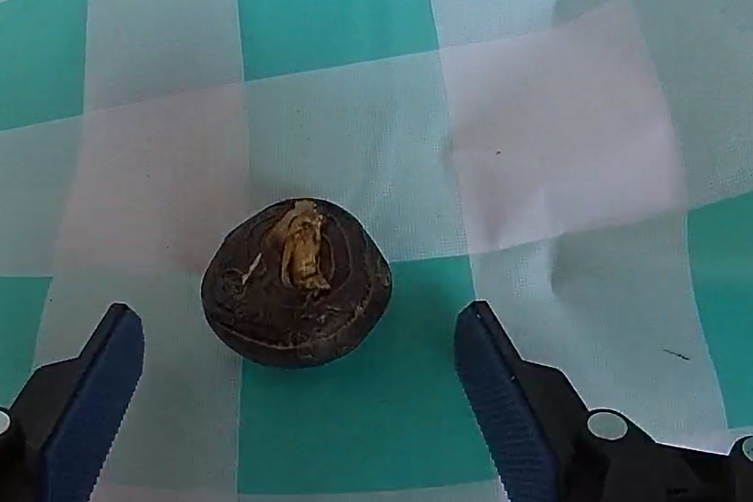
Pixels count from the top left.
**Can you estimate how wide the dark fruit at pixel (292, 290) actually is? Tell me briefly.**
roughly 40 millimeters

